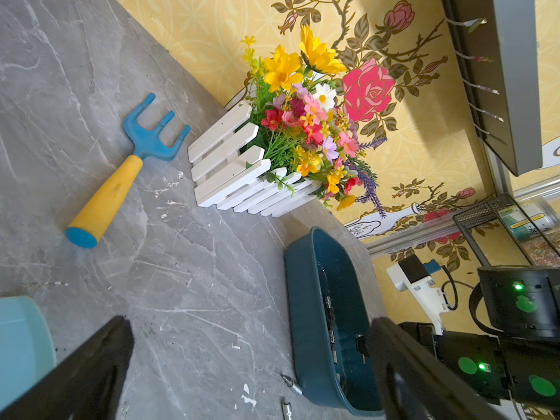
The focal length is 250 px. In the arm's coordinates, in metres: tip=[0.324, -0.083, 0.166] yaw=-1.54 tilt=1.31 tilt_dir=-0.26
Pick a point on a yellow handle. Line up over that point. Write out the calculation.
Yellow handle: pixel (86, 229)
Going straight down, the gripper lands at: (80, 373)
Gap right in the picture ~ -0.039 m (measured in the arm's xy plane; from this camera angle, the point appears right of the landing spot)
Gap up in the picture ~ 0.083 m
Picture right, in the arm's axes = (cos(yaw), sin(yaw)) = (cos(-1.54), sin(-1.54)) = (0.031, -1.000)
Picture up, in the arm's axes = (-sin(yaw), cos(yaw)) = (1.000, 0.031)
Move = gap right * picture right + gap up * picture up = -0.039 * (0.031, -1.000) + 0.083 * (1.000, 0.031) = (0.082, 0.042) m
New position = tip + move = (0.324, -0.083) + (0.082, 0.042) = (0.406, -0.041) m
Length of the move = sqrt(0.082**2 + 0.042**2) = 0.092 m
Lined up already (within 0.02 m)? 0.092 >= 0.02, so no
